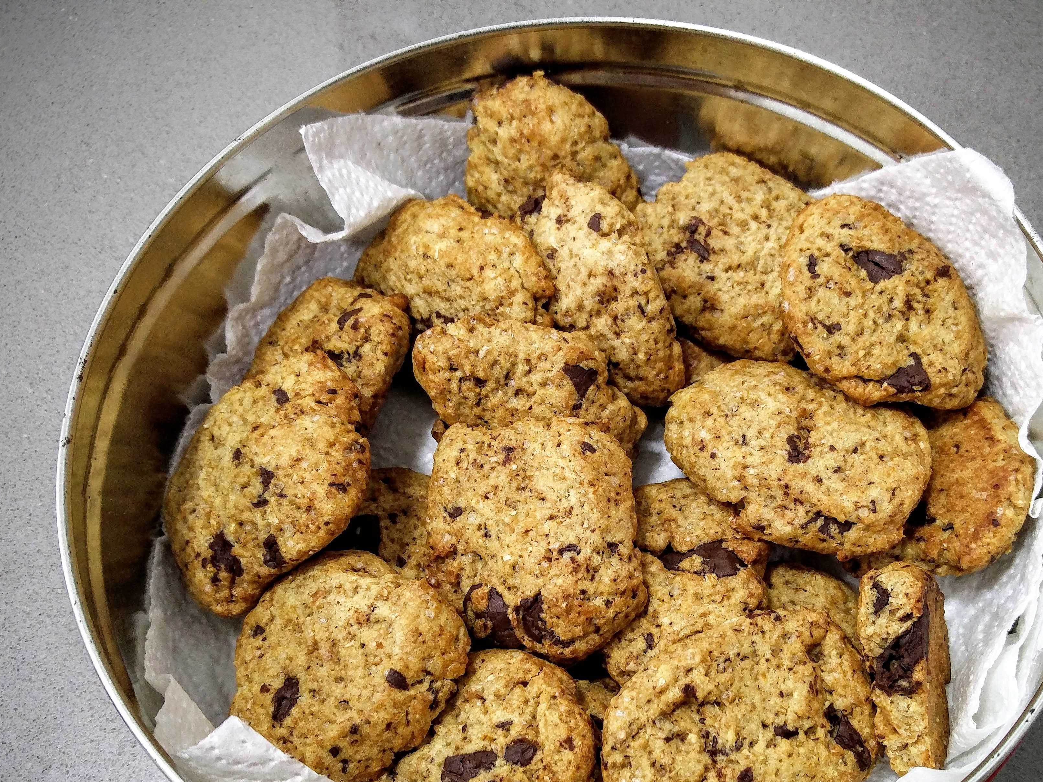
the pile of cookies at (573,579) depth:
28.9 cm
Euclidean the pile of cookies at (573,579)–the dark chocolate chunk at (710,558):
3.8 cm
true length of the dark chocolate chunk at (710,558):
2.1 cm
